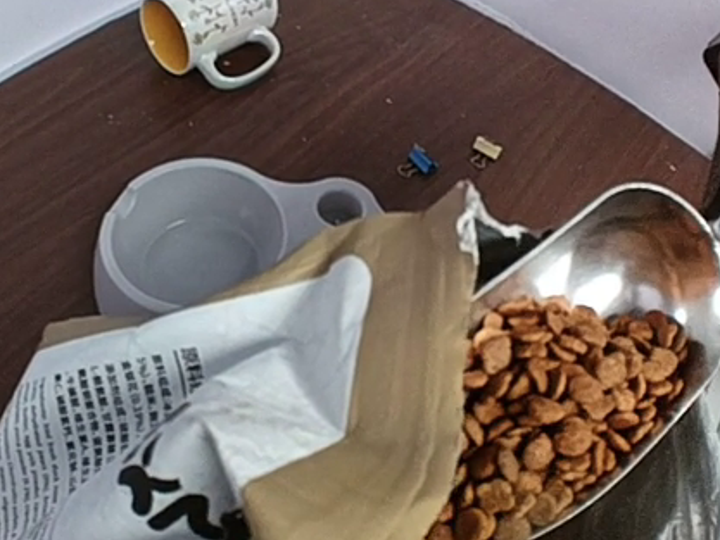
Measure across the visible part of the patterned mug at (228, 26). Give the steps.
True span ≈ 14.1 cm
Endpoints: (154, 59), (279, 4)
Span in the image = √((279 − 154)² + (59 − 4)²) = 137 px
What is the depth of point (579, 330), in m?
0.129
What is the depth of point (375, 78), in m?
0.592
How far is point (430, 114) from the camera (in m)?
0.566
